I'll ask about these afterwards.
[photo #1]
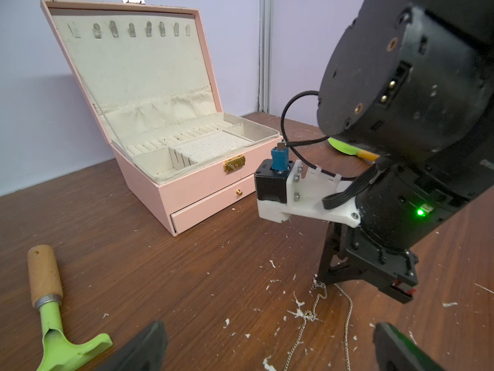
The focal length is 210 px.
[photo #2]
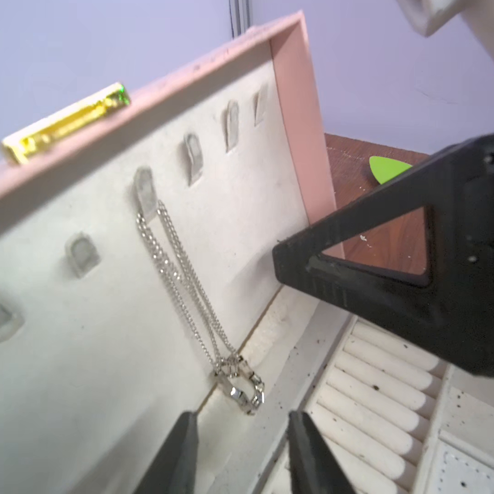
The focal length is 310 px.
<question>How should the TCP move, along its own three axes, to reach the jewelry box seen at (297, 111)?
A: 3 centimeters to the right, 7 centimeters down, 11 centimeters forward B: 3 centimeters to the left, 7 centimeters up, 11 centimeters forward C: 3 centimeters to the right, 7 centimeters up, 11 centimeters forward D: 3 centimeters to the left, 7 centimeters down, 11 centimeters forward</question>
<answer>C</answer>
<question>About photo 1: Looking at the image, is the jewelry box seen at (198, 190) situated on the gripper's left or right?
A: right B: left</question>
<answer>B</answer>
